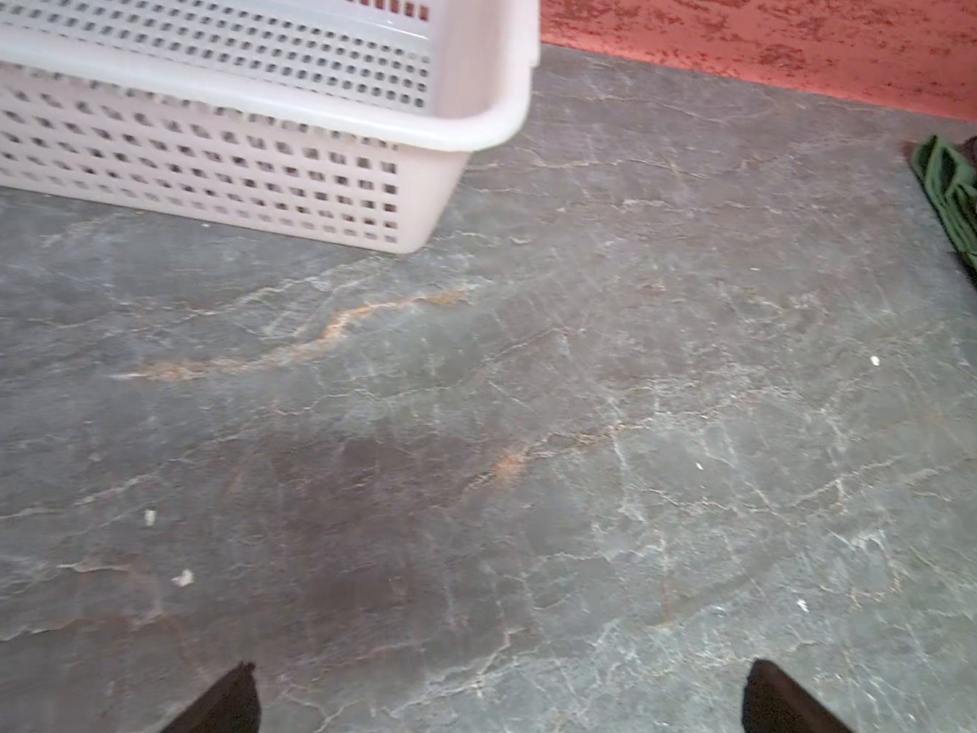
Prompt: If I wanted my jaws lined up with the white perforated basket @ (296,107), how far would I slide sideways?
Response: left: 7.0 centimetres

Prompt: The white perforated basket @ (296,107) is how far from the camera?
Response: 16.8 centimetres

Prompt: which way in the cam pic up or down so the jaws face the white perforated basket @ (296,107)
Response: up

